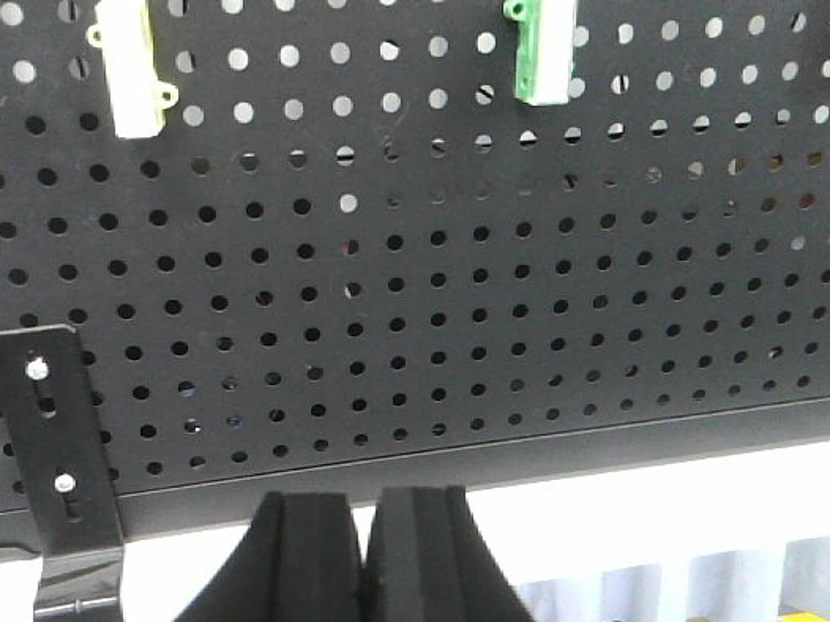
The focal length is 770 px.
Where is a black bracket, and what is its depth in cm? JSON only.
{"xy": [57, 450], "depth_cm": 27.6}
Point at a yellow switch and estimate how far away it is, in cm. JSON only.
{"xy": [136, 71], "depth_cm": 22.5}
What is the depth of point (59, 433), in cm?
27.4
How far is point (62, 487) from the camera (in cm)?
28.2
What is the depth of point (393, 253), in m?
0.271
